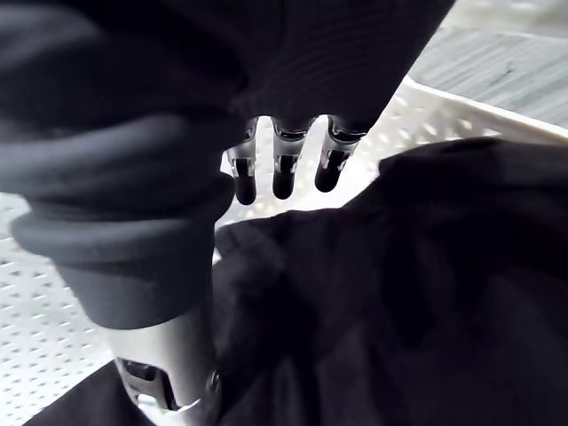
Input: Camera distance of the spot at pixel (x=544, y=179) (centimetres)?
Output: 14 cm
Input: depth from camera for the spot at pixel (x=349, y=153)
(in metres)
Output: 0.14 m
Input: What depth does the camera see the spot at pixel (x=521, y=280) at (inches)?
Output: 5 in
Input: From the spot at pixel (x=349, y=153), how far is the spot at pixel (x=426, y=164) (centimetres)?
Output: 6 cm
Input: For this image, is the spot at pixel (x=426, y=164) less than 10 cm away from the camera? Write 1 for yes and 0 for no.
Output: 0
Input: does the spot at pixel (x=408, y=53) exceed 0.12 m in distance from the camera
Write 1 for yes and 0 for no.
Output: 0
